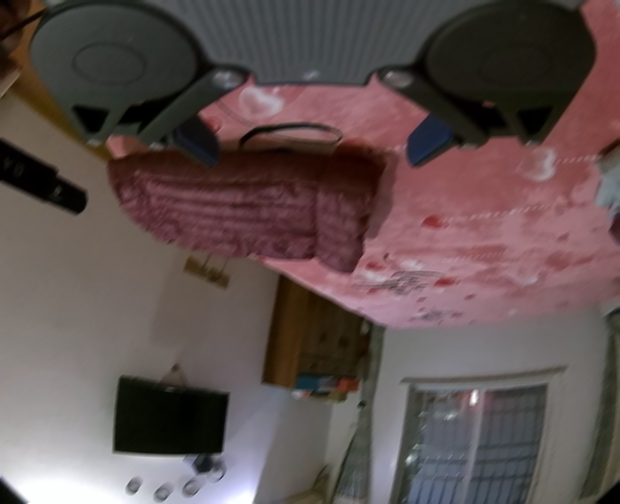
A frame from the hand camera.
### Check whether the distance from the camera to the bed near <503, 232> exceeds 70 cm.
no

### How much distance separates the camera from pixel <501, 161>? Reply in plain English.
The z-distance from the camera to pixel <501, 161> is 37.1 cm.

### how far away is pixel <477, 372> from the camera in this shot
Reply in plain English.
Seen from the camera, pixel <477, 372> lies at a depth of 198.0 cm.

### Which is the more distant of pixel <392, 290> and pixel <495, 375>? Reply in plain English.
For pixel <392, 290> versus pixel <495, 375>, the deeper object is pixel <495, 375>.

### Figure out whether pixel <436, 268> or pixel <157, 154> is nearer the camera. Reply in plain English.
Measured from the camera, the closer of pixel <157, 154> and pixel <436, 268> is pixel <157, 154>.

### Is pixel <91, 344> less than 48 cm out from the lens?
no

